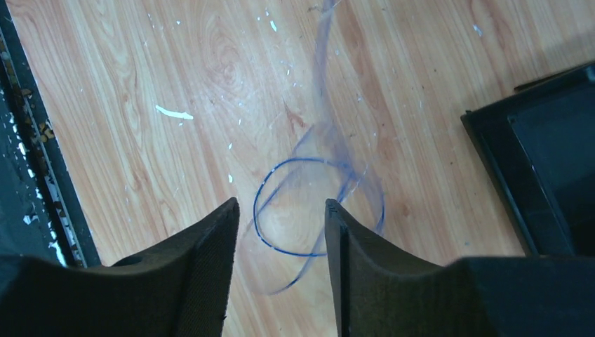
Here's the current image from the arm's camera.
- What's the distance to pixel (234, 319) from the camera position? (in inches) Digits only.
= 10
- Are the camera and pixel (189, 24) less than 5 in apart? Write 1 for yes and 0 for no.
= 0
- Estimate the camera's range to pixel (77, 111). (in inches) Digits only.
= 10
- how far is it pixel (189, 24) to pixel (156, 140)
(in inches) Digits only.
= 4
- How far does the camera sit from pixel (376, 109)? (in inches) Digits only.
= 9
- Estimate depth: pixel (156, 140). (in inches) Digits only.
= 10
